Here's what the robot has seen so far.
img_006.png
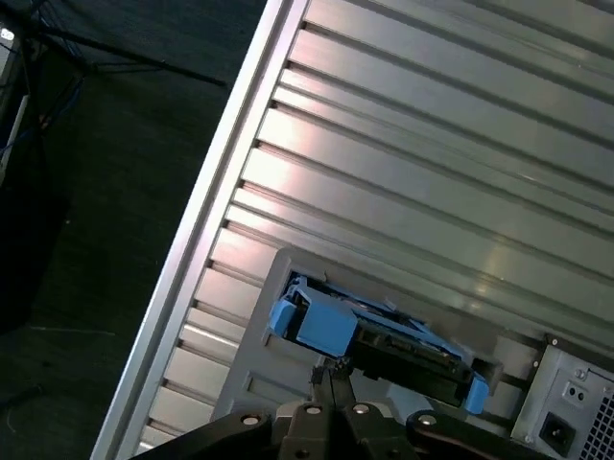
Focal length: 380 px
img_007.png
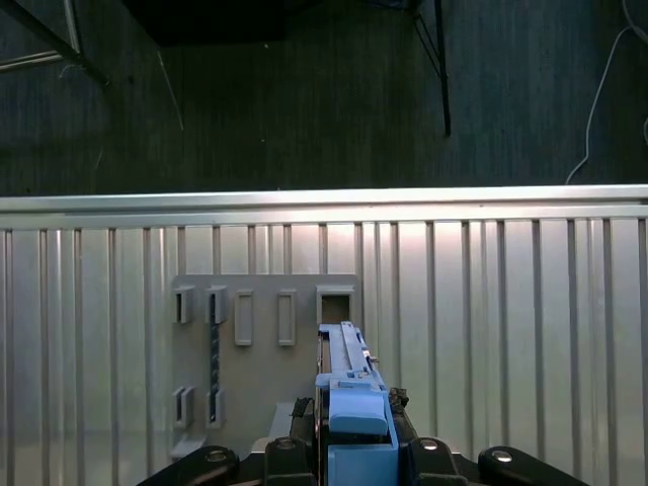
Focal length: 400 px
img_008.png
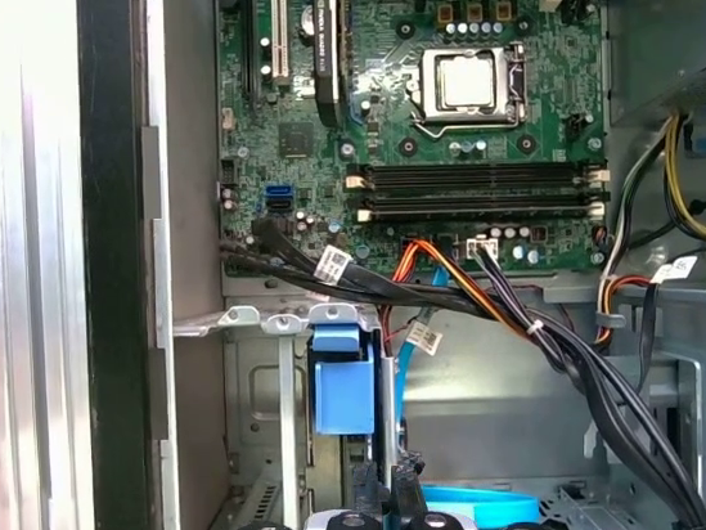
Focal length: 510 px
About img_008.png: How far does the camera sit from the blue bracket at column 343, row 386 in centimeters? 18.5 cm
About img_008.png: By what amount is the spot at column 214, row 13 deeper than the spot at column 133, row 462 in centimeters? 16.5 cm
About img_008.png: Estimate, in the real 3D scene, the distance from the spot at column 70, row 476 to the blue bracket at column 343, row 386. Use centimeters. 26.7 cm
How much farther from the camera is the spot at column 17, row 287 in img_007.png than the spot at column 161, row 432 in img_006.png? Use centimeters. 9.6 cm
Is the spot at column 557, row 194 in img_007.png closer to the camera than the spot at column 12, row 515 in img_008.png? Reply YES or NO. NO
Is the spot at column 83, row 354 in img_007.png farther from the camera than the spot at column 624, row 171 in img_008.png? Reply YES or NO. YES
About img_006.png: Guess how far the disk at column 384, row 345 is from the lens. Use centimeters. 19.7 cm
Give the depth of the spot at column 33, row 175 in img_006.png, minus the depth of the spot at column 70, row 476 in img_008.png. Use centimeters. 81.2 cm
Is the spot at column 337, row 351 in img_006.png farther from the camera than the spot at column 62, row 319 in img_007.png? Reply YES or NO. NO
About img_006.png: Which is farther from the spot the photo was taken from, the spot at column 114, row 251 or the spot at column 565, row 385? The spot at column 114, row 251
